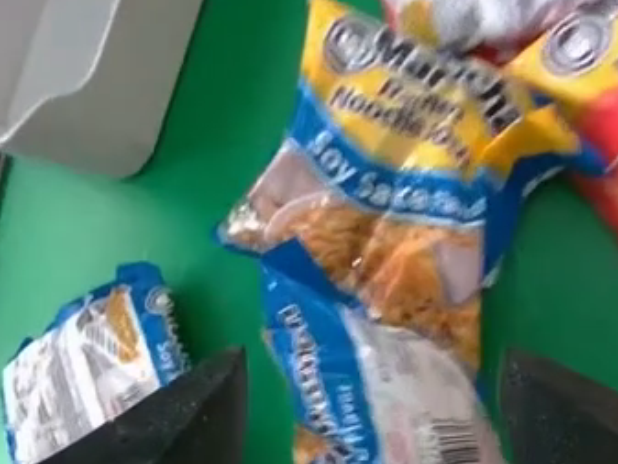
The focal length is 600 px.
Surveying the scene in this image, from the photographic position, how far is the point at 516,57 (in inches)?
8.42

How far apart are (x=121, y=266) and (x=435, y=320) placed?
0.161 meters

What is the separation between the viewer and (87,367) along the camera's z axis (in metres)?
0.279

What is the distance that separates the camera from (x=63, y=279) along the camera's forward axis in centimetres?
33.4

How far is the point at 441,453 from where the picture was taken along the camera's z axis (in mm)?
176

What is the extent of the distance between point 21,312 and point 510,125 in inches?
11.29

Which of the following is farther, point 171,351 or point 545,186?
point 171,351

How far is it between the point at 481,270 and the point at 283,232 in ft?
0.242

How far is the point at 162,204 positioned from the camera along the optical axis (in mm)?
312

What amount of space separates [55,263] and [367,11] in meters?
0.216

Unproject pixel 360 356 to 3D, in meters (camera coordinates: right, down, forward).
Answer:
(0.016, 0.038, 0.179)

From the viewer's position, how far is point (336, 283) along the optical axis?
0.701 ft

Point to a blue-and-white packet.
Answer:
(369, 428)

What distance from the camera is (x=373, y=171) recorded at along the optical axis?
0.214m

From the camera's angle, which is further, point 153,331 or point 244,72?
point 244,72

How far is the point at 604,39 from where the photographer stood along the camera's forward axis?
197mm

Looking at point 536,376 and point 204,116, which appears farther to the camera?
point 204,116

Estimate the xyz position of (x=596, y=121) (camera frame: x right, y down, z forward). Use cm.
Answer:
(9.4, -3.6, 19.3)
